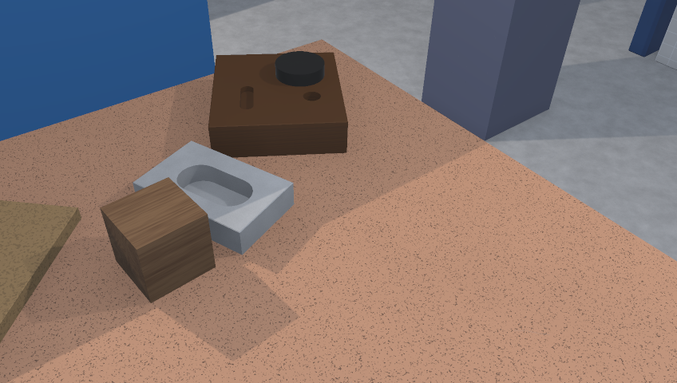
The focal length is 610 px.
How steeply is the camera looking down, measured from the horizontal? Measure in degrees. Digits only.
40
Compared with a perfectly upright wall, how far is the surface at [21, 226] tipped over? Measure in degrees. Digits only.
90
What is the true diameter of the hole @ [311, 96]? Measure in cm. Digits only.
1.5
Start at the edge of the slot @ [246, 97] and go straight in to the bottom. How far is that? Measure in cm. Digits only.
0.5
